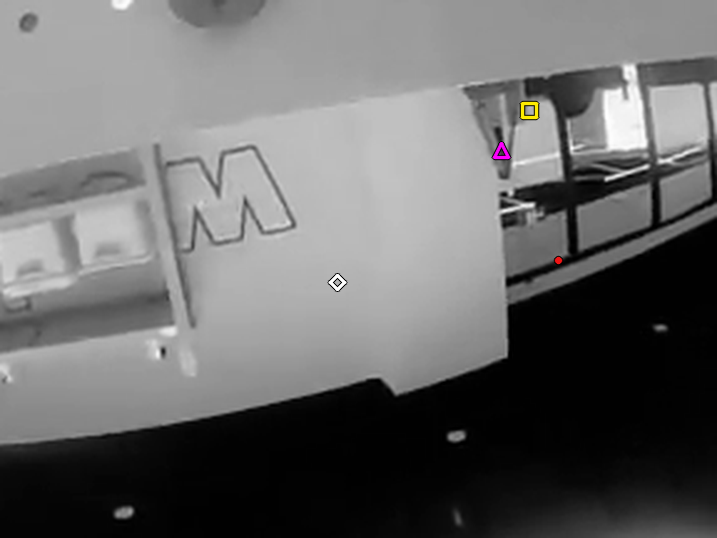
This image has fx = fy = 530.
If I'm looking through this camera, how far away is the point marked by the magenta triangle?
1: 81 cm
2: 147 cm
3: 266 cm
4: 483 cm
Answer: 3
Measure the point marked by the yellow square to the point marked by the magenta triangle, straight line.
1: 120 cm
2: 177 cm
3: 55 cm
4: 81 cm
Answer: 1
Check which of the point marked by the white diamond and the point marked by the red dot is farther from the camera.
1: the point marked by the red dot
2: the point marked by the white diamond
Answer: 1
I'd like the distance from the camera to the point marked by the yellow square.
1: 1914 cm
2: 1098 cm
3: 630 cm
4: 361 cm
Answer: 4
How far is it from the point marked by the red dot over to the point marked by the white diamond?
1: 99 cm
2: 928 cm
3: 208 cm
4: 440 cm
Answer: 3
